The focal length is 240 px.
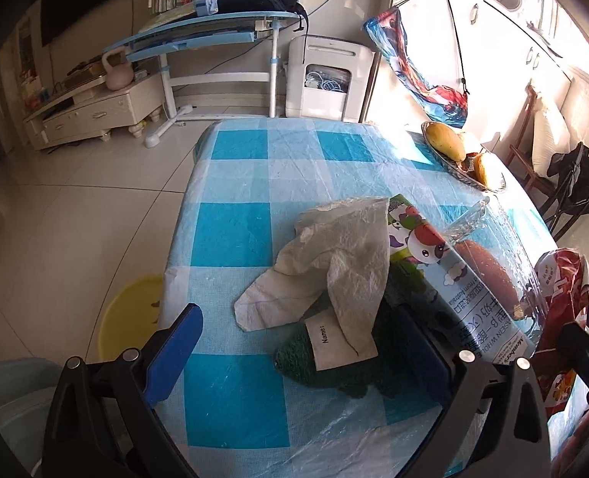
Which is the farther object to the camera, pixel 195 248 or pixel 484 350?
pixel 195 248

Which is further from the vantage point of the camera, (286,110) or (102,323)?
(286,110)

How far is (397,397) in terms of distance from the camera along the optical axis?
10.6cm

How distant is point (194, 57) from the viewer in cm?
95.1

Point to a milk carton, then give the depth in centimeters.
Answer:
(446, 281), 8.8 centimeters

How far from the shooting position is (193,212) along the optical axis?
0.170m

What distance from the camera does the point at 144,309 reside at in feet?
1.160

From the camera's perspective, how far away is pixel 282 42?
791mm

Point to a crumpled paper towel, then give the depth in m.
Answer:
(335, 274), 0.118 m

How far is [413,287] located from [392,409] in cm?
7.8

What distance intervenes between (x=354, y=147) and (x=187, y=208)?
185mm

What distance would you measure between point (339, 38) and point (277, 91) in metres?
0.434

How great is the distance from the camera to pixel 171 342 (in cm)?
7.9

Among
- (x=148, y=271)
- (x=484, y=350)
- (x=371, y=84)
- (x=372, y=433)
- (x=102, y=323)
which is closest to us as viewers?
(x=484, y=350)

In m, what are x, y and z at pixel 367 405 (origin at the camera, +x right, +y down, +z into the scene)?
(0.041, 0.094, 0.104)

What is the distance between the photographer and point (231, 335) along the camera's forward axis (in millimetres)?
123

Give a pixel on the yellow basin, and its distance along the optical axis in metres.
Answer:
[125, 319], 0.309 metres

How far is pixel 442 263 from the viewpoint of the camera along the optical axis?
0.308ft

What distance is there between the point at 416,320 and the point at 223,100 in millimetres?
1480

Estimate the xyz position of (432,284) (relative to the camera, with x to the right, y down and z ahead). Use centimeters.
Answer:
(6.0, 2.0, 8.9)
